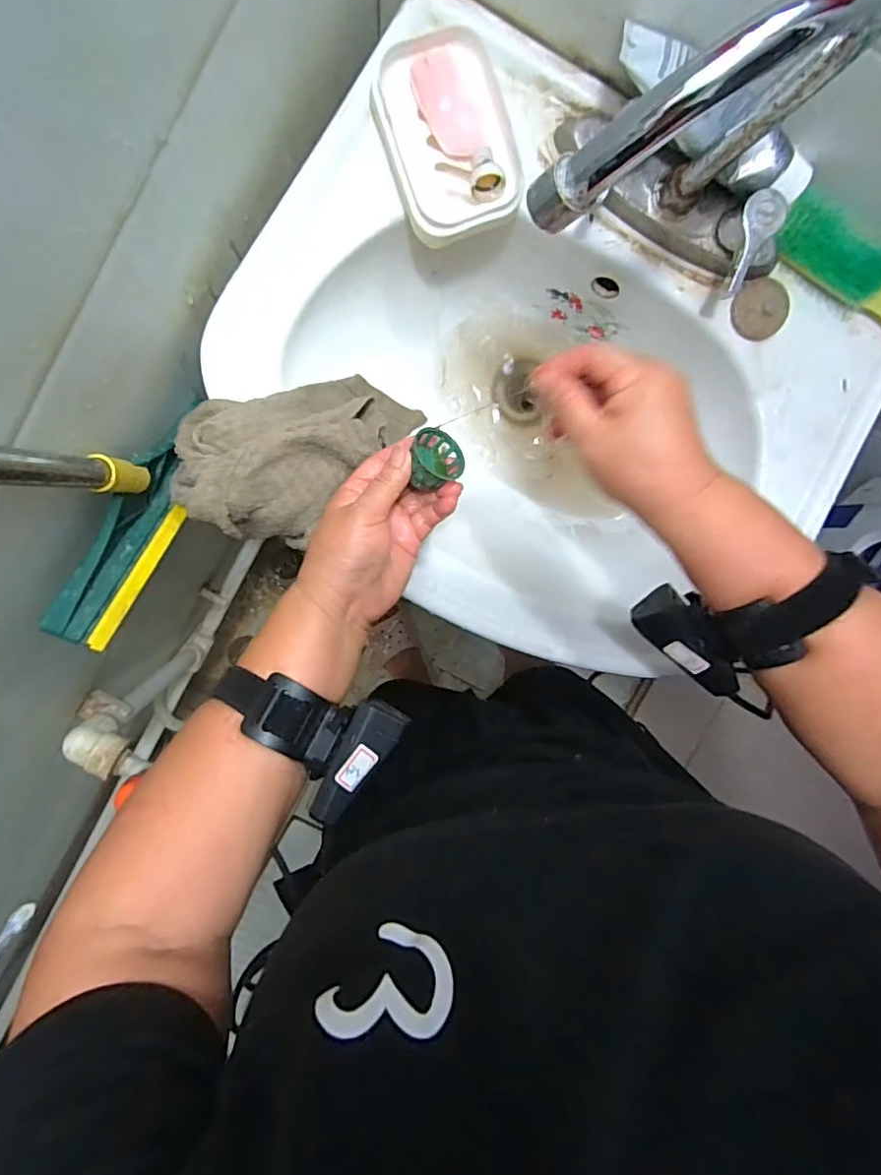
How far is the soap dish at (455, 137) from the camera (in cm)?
37.6
